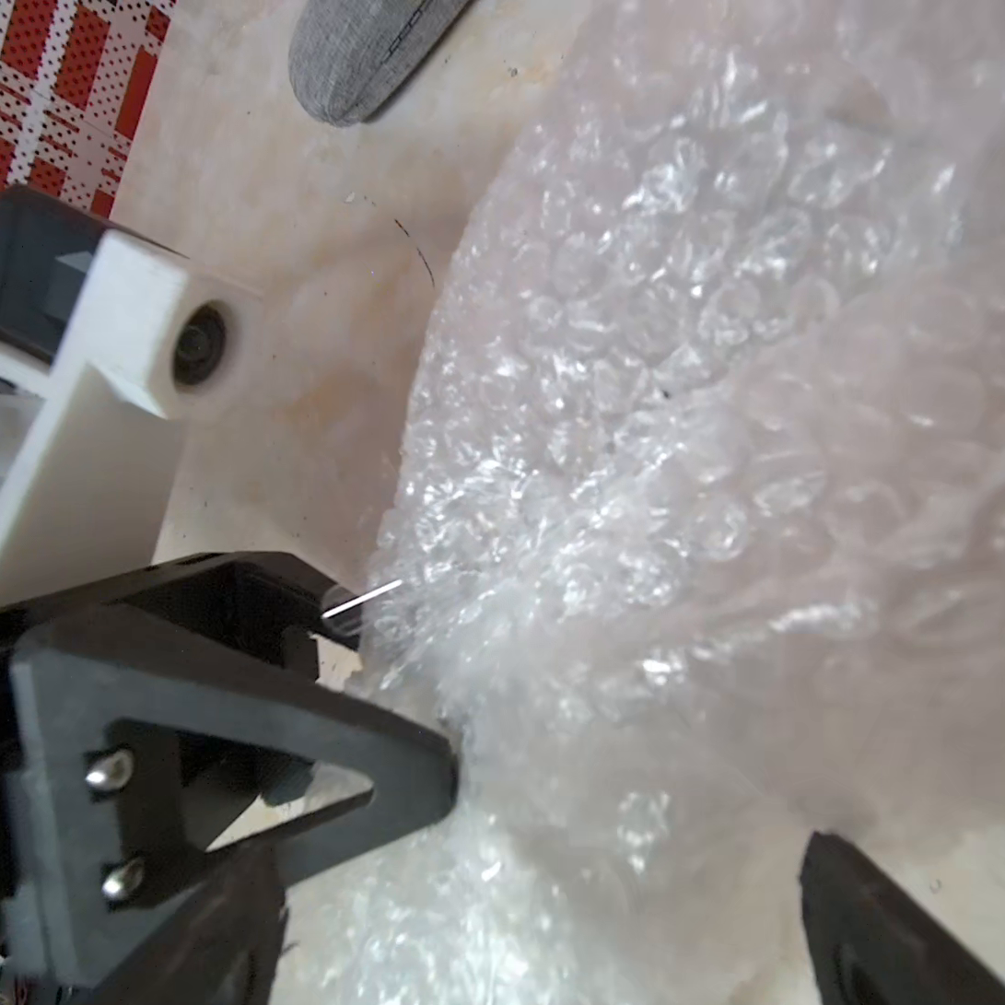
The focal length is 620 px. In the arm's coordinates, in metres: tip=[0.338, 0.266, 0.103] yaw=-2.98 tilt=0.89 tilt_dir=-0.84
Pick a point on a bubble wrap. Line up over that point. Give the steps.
Bubble wrap: pixel (888, 239)
Going straight down, the gripper lands at: (715, 820)
Gap right in the picture ~ 0.059 m
Gap up in the picture ~ 0.087 m
Picture right, in the arm's axes = (cos(yaw), sin(yaw)) = (cos(-2.98), sin(-2.98)) = (-0.987, -0.161)
Picture up, in the arm's axes = (-sin(yaw), cos(yaw)) = (0.161, -0.987)
Move = gap right * picture right + gap up * picture up = 0.059 * (-0.987, -0.161) + 0.087 * (0.161, -0.987) = (-0.044, -0.095) m
Target = tip + move = (0.338, 0.266) + (-0.044, -0.095) = (0.294, 0.171) m
Distance to move = sqrt((-0.044)**2 + (-0.095)**2) = 0.105 m
Already lined up (within 0.02 m)? 0.105 >= 0.02, so no
